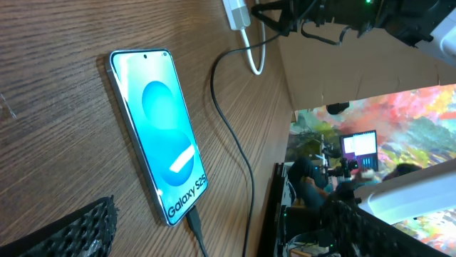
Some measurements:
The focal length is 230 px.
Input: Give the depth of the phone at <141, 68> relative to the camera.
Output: 0.181 m from the camera.
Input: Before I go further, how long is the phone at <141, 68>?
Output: 0.144 m or so.
